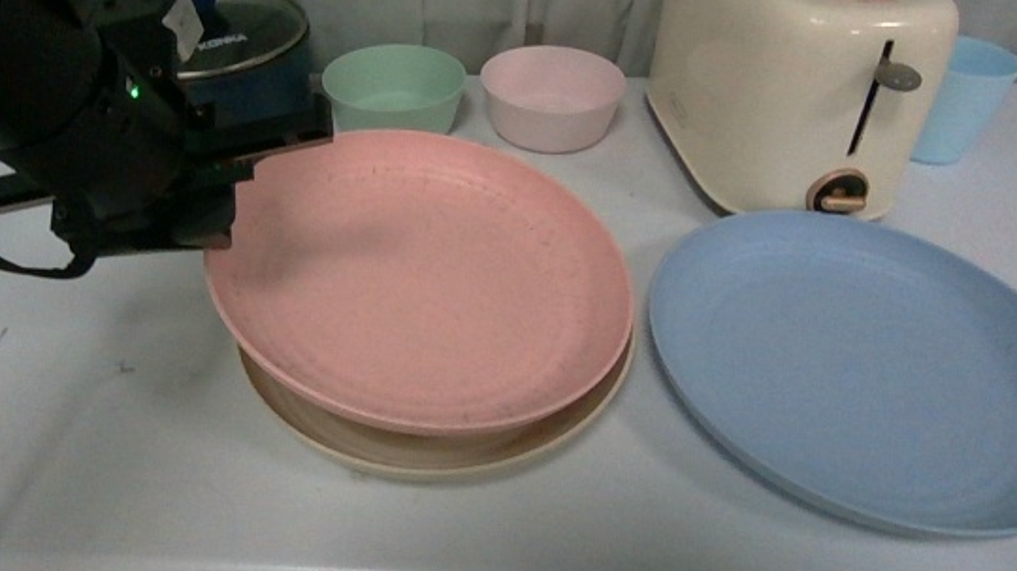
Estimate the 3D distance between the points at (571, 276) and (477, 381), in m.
0.106
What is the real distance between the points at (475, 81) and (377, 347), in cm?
27.7
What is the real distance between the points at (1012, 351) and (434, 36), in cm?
47.5
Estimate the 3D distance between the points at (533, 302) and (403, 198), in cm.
11.8
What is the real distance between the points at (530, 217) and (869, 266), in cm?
22.1
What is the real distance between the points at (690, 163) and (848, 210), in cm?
11.0
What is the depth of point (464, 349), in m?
0.413
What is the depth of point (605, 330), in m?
0.414
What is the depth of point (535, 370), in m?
0.399
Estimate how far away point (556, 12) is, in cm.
64.4
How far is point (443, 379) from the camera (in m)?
0.392
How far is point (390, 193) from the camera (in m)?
0.506
